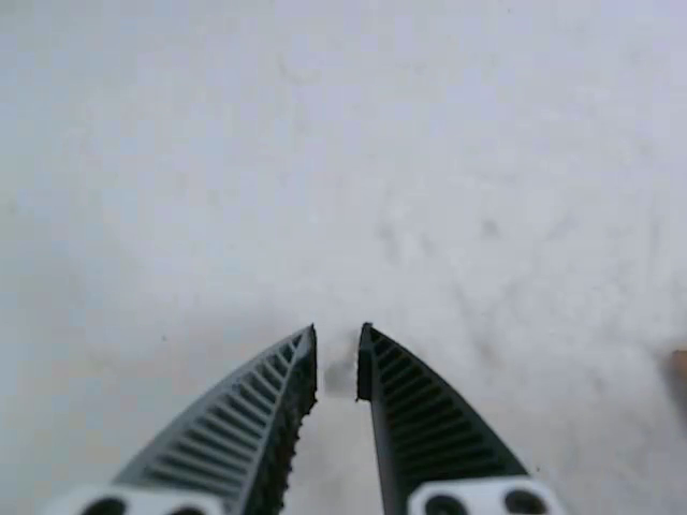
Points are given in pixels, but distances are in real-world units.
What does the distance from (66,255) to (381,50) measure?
0.468 ft

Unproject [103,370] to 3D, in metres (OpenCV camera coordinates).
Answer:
(-0.086, 0.040, 0.174)

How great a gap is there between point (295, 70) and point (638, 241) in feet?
0.446

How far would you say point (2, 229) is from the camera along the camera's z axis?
0.191 meters

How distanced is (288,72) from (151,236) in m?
0.081

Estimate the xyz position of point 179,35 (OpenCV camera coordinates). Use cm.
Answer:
(-6.7, -9.1, 19.8)

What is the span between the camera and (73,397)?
17.3 centimetres

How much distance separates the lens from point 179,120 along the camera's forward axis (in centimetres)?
19.0

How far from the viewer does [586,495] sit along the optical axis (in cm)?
14.7

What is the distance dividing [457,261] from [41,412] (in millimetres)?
157

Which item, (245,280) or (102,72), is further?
(102,72)

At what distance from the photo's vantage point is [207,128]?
0.188m

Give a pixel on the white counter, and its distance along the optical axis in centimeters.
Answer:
(322, 129), 18.1 centimeters

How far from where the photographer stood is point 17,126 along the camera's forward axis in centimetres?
20.0

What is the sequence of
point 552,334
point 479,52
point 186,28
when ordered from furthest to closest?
point 186,28 → point 479,52 → point 552,334

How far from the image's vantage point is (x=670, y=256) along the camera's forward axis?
0.515ft

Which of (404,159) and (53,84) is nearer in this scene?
(404,159)

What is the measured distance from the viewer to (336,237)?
0.172 meters
